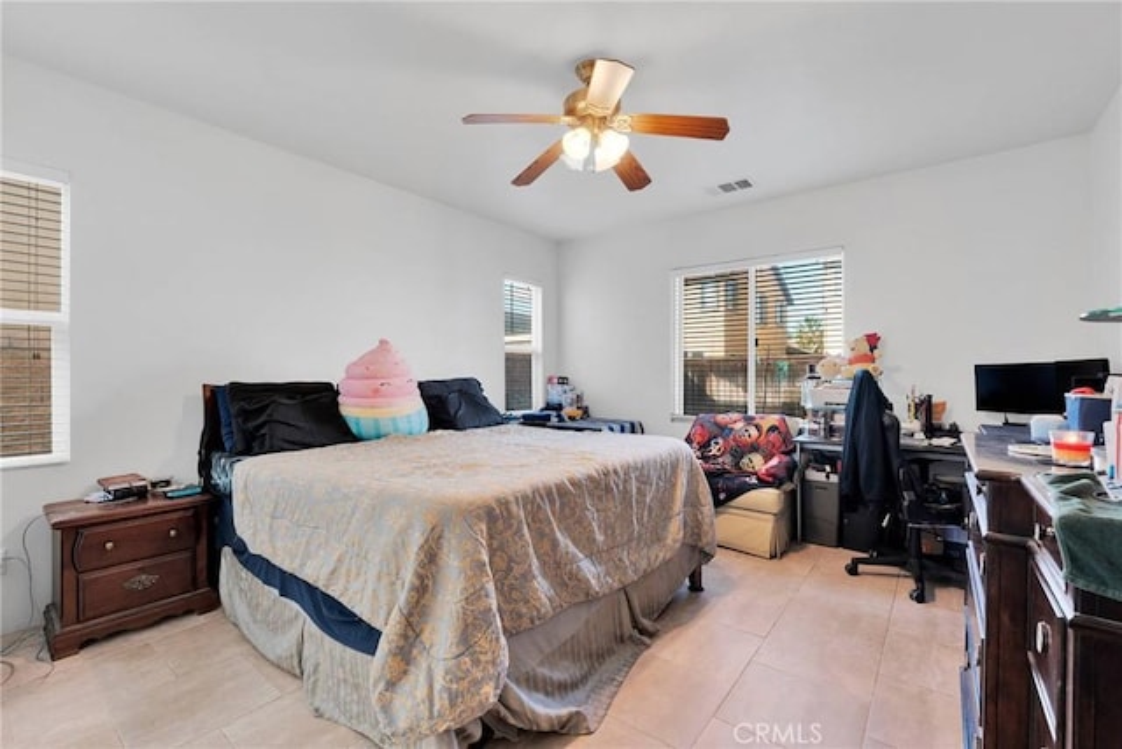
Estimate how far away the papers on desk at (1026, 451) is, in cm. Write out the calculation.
Edge pixels: (1006, 450), (1051, 452)
True size: about 12.8 cm
Apparent size = sqrt((1051 - 1006)^2 + (452 - 450)^2) = 45 px
Focal length: about 500 px
Distance = focal length * true size / apparent size = 500 * 12.8 / 45 = 142.2 cm
